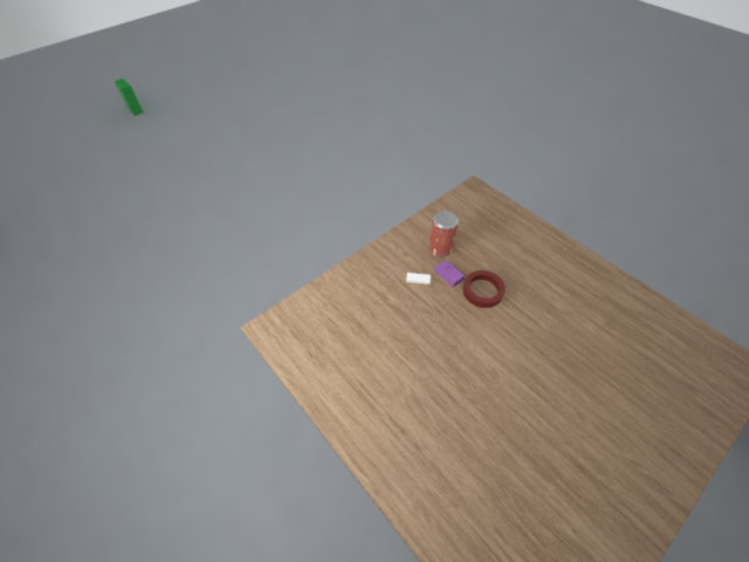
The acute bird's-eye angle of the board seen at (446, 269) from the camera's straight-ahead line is 38°.
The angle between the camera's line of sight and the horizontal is 53°.
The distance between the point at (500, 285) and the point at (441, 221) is 22 centimeters.
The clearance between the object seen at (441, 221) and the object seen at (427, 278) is 8 centimeters.
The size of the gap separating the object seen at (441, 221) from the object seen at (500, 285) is 9 centimeters.
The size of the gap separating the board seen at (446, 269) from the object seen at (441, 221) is 2 centimeters.
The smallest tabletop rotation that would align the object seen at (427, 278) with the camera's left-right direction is 7°.
